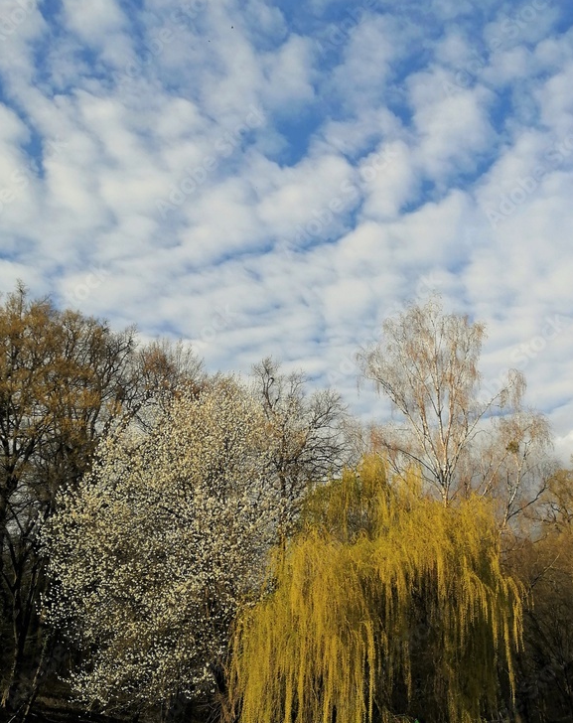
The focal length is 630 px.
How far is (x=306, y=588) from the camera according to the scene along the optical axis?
1268cm

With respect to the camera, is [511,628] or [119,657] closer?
[511,628]

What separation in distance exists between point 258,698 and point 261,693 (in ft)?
0.39

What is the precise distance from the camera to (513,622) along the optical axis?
12.8 metres

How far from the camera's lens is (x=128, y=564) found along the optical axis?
19086mm

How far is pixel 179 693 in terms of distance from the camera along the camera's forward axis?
1954 centimetres

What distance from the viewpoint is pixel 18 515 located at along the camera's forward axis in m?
24.4

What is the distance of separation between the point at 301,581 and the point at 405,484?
11.5 ft

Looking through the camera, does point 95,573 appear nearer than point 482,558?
No

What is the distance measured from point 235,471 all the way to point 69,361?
822cm

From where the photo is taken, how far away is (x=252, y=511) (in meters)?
19.3

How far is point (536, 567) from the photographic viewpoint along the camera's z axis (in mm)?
30457

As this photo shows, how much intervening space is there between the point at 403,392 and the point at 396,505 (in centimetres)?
761

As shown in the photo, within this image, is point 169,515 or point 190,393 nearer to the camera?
point 169,515

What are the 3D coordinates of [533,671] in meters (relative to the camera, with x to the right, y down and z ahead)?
(14.10, 17.73, 35.08)

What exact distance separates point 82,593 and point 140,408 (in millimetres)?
9016

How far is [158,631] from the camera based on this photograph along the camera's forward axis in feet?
59.5

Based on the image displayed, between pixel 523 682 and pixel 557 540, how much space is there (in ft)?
29.5

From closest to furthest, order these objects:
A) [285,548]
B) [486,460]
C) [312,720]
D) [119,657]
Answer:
[312,720], [285,548], [119,657], [486,460]

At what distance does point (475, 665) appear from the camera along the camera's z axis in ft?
40.7

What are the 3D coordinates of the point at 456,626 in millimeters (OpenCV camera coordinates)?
(3395, 5299, 12397)

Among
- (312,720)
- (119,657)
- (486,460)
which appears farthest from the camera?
(486,460)

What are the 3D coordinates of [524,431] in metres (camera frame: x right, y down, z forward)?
(8.45, 2.50, 21.89)
